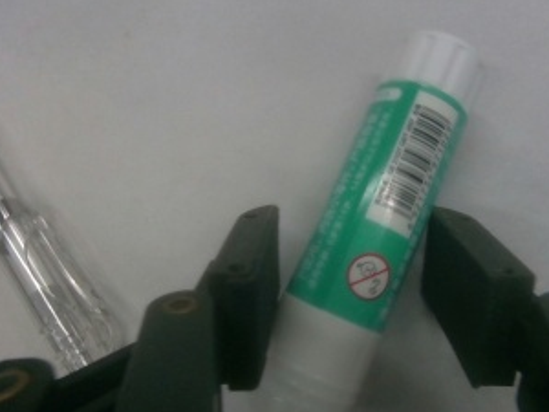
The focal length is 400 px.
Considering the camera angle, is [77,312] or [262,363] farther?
[77,312]

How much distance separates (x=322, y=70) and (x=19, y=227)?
0.097 metres

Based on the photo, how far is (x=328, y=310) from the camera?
87 millimetres

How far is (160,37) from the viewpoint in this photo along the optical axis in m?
0.131

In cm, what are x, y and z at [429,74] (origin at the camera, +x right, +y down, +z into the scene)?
(3.8, -3.2, 9.4)

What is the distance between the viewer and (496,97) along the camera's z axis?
0.362ft

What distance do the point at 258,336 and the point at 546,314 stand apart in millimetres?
47

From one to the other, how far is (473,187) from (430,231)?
3.4 cm

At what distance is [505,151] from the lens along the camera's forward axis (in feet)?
0.352

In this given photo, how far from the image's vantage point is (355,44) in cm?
12.0

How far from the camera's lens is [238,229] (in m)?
0.083

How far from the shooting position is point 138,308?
0.115 meters

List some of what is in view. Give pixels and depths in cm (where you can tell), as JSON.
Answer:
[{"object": "white cap", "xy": [443, 65], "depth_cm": 9.5}, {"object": "clear plastic pen", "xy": [11, 237]}]

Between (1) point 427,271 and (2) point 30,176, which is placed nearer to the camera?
(1) point 427,271

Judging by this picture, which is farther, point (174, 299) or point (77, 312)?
point (77, 312)

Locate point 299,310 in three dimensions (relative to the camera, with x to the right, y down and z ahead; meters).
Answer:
(0.006, 0.023, 0.089)

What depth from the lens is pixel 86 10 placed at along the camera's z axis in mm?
136

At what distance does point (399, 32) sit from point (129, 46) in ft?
0.280
